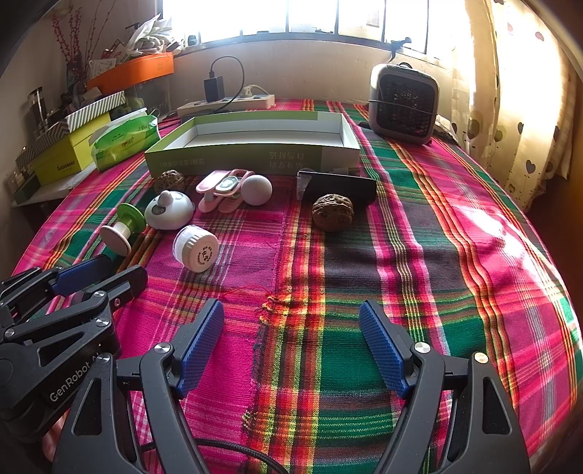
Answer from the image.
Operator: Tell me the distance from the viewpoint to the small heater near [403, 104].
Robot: I'd say 10.7 in.
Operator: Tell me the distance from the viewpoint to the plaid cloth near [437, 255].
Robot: I'd say 5.7 in.
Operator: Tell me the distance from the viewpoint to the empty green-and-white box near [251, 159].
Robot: I'd say 8.3 in.
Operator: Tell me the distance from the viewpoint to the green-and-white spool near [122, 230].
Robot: I'd say 5.5 in.
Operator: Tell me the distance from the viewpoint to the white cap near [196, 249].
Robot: I'd say 4.9 in.
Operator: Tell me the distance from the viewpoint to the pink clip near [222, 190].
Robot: I'd say 6.6 in.
